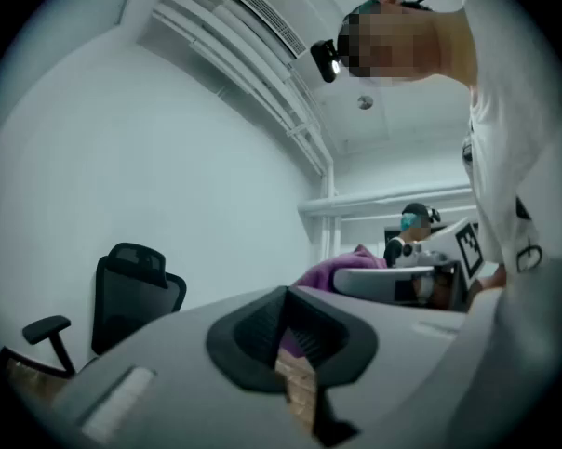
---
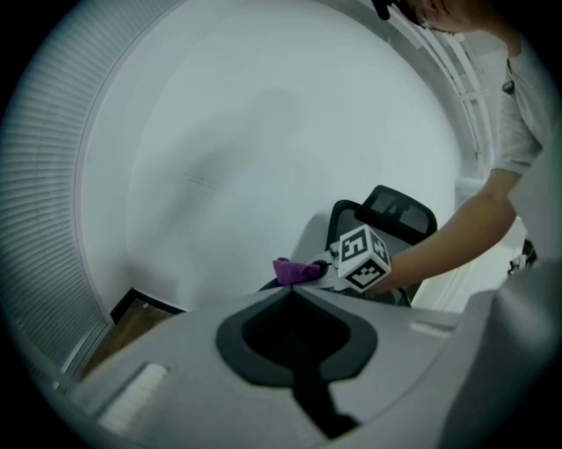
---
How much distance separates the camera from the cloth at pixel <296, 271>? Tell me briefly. 0.3 m.
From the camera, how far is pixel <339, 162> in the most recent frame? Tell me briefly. Approximately 0.6 m.
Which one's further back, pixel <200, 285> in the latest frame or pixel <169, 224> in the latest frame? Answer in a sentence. That would be pixel <200, 285> in the latest frame.
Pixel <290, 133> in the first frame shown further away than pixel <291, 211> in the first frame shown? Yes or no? no
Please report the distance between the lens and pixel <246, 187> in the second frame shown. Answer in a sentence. It's about 0.5 m away.
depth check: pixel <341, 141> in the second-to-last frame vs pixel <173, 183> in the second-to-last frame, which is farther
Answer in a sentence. Pixel <341, 141> in the second-to-last frame, it's more distant.
